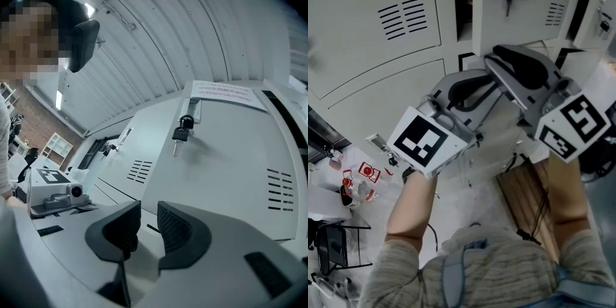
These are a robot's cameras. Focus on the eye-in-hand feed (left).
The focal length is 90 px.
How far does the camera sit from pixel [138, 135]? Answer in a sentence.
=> Its depth is about 0.35 metres.
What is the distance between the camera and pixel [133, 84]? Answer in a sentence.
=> I'd estimate 1.36 metres.
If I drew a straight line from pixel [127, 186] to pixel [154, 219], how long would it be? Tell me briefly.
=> Straight line: 0.11 metres.
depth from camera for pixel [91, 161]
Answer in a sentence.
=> It's 2.53 metres away.
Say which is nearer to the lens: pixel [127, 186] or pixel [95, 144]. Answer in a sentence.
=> Pixel [127, 186] is nearer.
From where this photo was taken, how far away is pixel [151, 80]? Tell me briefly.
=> About 1.23 metres from the camera.
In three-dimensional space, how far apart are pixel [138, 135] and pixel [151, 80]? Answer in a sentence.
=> I'd say 1.39 metres.
